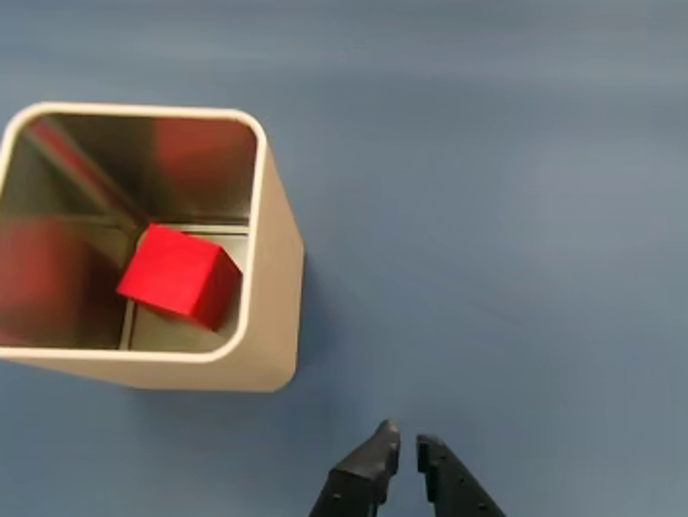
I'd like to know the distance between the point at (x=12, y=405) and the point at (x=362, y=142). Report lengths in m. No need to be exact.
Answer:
Somewhere around 0.18 metres.
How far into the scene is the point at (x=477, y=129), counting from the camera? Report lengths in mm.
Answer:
237 millimetres or so.
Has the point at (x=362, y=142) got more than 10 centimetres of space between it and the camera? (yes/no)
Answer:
Yes.
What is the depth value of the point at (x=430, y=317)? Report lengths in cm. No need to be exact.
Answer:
I'd say 20 centimetres.
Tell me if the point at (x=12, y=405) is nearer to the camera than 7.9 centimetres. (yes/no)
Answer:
No.
